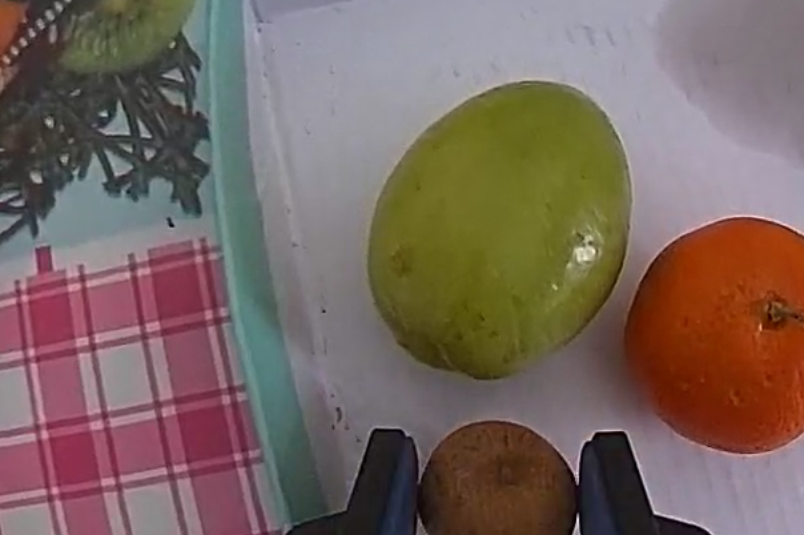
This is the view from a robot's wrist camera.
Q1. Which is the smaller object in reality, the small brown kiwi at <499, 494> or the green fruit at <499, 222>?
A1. The small brown kiwi

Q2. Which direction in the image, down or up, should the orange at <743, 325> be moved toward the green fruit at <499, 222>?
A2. Up

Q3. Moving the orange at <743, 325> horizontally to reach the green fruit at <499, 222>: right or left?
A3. Left

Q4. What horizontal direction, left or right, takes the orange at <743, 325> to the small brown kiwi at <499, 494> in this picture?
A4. Left

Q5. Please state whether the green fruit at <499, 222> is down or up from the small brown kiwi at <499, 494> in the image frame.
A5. Up

